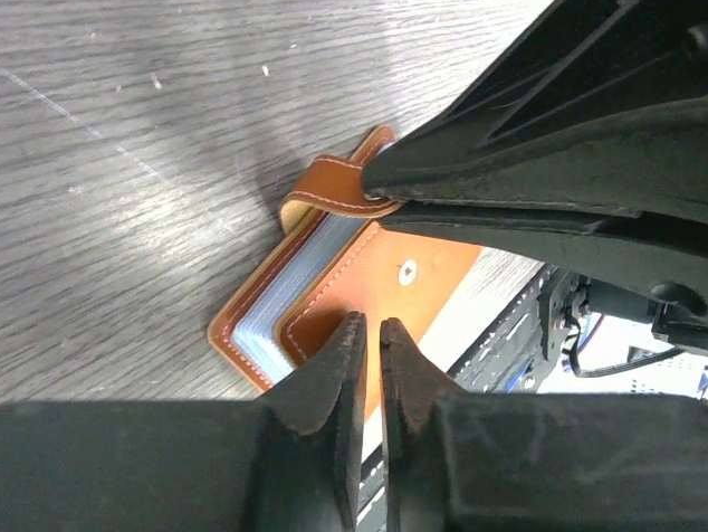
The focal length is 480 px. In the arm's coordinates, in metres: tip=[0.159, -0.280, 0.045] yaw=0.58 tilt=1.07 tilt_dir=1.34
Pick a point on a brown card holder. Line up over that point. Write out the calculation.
Brown card holder: at (393, 275)
Going straight down, the gripper lands at: (294, 304)
Gap right in the picture ≈ 0.014 m
Gap up in the picture ≈ 0.012 m
Picture right, in the arm's axes = (cos(yaw), sin(yaw)) = (cos(0.58), sin(0.58)) = (0.836, 0.548)
Picture up, in the arm's axes = (-sin(yaw), cos(yaw)) = (-0.548, 0.836)
Move = gap right · picture right + gap up · picture up = 0.014 · (0.836, 0.548) + 0.012 · (-0.548, 0.836) = (0.005, 0.018) m
Target = tip + move = (0.159, -0.280) + (0.005, 0.018) = (0.164, -0.262) m
Distance to move = √(0.005² + 0.018²) = 0.019 m
Lined up before the move (within 0.02 m)? 0.019 < 0.02, so yes
